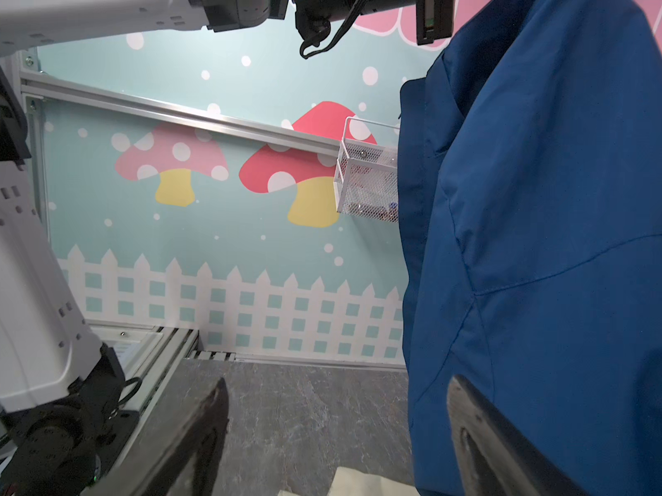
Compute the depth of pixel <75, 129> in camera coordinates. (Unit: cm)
roughly 49.2cm

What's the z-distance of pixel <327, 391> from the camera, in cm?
roughly 52.6cm

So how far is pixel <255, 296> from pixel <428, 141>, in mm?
roughly 478mm

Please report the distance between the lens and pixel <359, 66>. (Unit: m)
roughly 0.516m

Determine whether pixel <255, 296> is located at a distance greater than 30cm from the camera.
yep

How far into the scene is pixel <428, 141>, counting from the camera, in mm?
roughly 262mm

